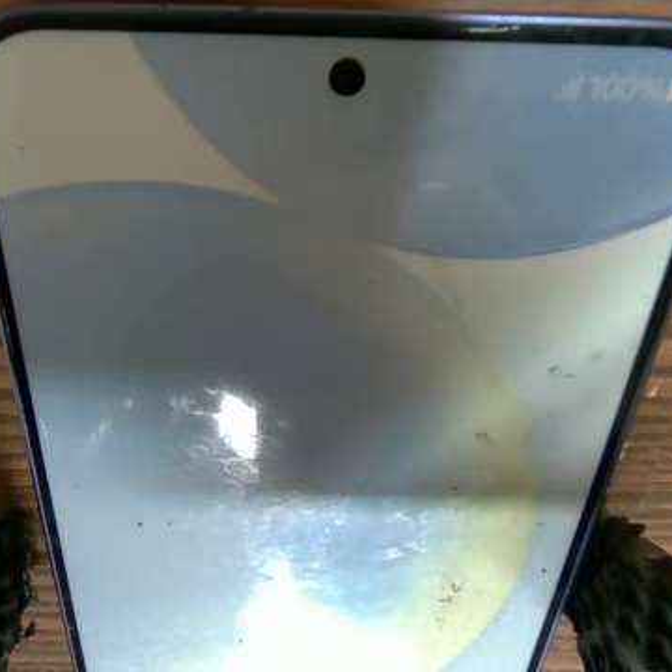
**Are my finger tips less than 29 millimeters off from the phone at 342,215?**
No

